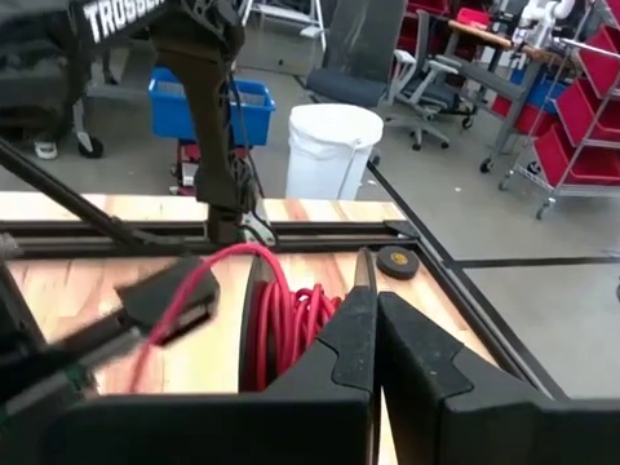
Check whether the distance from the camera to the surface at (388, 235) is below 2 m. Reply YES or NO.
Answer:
YES
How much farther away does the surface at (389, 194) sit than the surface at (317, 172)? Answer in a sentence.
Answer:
The distance from the camera to the surface at (389, 194) minus the distance to the surface at (317, 172) comes out to 0.85 m.
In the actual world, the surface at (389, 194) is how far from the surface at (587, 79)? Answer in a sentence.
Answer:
The real-world distance between the surface at (389, 194) and the surface at (587, 79) is approximately 1.56 m.
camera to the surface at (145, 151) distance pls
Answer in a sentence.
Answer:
The surface at (145, 151) lies at roughly 2.56 m from the camera.
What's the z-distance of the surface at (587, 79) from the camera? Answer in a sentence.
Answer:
By my estimate, the surface at (587, 79) is 2.70 m from the camera.
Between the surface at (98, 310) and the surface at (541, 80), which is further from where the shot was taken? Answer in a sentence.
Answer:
Measured from the camera, the farther of the surface at (541, 80) and the surface at (98, 310) is the surface at (541, 80).
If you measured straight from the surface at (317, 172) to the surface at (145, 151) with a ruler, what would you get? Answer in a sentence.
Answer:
The Euclidean distance from the surface at (317, 172) to the surface at (145, 151) measures 1.22 m.
